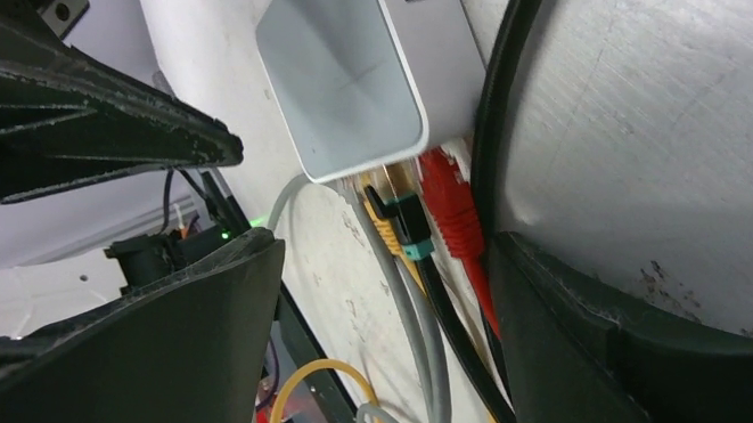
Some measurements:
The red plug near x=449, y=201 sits 2.4cm from the gripper's fingertips.
